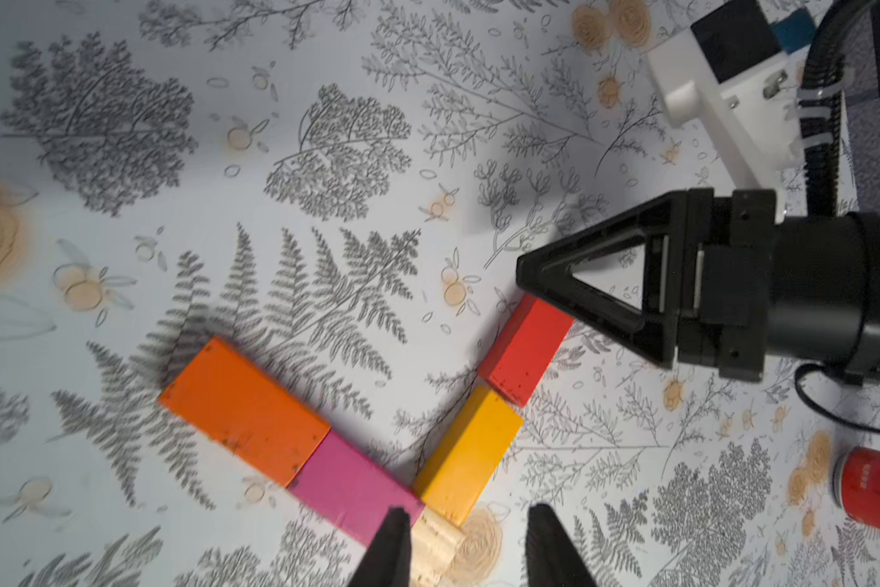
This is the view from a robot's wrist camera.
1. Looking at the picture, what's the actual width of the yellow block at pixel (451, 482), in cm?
3.2 cm
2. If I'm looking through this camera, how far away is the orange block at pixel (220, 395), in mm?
170 mm
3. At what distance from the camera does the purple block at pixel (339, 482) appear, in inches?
7.5 in
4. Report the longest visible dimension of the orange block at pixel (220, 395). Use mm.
59 mm
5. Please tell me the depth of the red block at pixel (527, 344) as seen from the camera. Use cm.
23.8 cm
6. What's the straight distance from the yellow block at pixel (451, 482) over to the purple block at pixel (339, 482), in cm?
5.6 cm
